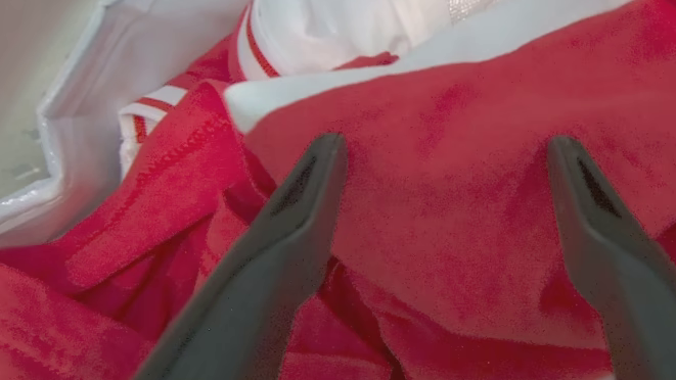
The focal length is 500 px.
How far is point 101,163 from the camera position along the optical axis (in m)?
0.17

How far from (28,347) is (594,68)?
0.17 meters

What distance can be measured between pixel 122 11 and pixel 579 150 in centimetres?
13.7

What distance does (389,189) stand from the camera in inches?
4.38

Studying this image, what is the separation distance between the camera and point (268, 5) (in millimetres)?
165

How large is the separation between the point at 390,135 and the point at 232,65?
0.08 m

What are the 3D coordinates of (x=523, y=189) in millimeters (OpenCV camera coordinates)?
(40, 0, 104)

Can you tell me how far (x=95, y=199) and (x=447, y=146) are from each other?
118 mm

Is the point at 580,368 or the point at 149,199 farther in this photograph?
the point at 149,199

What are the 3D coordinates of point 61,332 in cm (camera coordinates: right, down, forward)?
(-7.1, 3.7, 15.1)

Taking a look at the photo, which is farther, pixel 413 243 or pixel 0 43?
pixel 0 43

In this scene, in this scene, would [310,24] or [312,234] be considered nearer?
[312,234]

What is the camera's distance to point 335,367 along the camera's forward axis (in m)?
0.14

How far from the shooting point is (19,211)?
0.16 metres

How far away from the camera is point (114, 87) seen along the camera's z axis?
0.548 feet

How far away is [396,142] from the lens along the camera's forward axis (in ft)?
0.36

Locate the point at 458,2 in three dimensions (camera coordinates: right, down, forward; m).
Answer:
(0.047, -0.074, 0.185)

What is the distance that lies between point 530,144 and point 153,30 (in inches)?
4.93

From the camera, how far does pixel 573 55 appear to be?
0.388 feet

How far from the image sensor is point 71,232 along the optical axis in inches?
6.59

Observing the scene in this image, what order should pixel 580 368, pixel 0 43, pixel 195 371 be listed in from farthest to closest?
pixel 0 43 → pixel 580 368 → pixel 195 371

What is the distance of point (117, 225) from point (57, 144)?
30mm

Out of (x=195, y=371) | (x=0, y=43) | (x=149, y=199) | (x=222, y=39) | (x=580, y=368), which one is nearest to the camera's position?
(x=195, y=371)
